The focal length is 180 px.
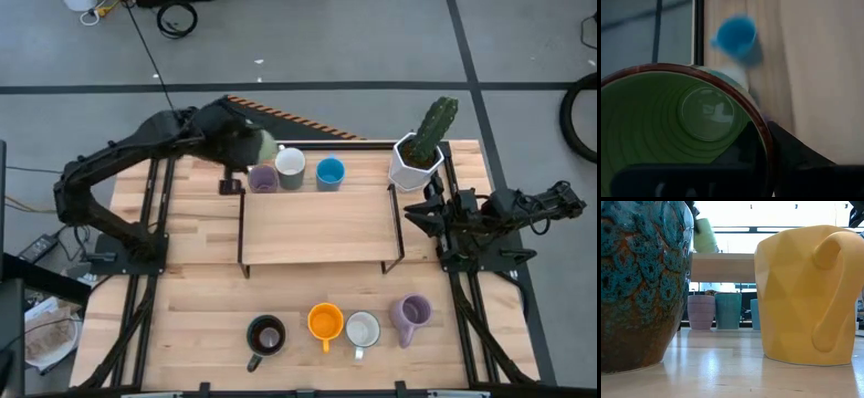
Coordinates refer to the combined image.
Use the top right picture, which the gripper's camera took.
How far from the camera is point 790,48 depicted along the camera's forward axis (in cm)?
24.7

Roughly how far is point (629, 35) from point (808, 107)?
2267mm

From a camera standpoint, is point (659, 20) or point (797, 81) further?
point (659, 20)

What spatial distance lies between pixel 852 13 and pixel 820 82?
0.10 m

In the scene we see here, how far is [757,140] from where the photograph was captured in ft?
0.26

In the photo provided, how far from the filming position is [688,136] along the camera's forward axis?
0.16 meters

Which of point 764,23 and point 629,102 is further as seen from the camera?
point 764,23

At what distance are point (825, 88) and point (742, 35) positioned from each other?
9.80 inches

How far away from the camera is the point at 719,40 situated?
374mm

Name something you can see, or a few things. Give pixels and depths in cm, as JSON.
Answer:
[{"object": "mug", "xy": [705, 115], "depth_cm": 16.2}]

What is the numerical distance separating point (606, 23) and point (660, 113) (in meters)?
2.67

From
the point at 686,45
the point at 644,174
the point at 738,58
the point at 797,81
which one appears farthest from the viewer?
the point at 686,45

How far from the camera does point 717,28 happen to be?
0.50 m

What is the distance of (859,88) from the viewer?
0.20 m

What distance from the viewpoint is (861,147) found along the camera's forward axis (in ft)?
0.62

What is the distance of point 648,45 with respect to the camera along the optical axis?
1.87 m

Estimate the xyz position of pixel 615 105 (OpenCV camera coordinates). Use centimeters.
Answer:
(-7.1, 0.4, 11.4)

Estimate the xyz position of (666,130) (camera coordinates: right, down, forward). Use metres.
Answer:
(-0.054, 0.027, 0.153)
